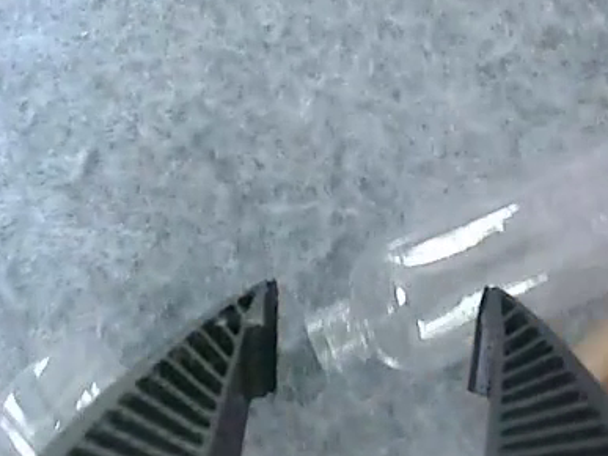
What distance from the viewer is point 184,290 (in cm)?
25.4

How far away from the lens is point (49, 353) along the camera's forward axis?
256 mm

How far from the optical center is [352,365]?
9.29 inches

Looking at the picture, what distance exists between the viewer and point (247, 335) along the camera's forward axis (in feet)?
0.40

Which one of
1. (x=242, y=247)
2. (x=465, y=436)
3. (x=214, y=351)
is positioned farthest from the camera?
(x=242, y=247)

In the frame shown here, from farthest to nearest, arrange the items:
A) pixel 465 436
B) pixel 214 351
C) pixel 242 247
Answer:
1. pixel 242 247
2. pixel 465 436
3. pixel 214 351

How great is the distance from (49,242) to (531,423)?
0.21 m

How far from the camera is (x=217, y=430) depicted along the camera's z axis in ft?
0.33

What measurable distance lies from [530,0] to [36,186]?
0.20 metres

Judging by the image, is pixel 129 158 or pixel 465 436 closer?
pixel 465 436

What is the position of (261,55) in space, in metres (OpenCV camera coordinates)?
(-0.017, -0.068, 0.279)

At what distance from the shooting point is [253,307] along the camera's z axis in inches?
5.07

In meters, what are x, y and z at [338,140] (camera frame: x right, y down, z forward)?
(0.013, -0.032, 0.262)

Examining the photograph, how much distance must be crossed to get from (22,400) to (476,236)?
16.5 centimetres

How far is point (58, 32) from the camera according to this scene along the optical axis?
0.30 meters

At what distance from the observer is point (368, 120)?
0.861 ft

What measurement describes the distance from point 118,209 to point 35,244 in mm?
33

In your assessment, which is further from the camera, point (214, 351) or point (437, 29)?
point (437, 29)

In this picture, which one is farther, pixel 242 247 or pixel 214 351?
pixel 242 247

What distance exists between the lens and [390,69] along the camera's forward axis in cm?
26.7

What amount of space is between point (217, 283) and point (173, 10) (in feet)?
0.39

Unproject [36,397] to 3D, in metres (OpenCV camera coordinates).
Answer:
(-0.091, 0.057, 0.252)

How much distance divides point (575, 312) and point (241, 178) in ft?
0.41
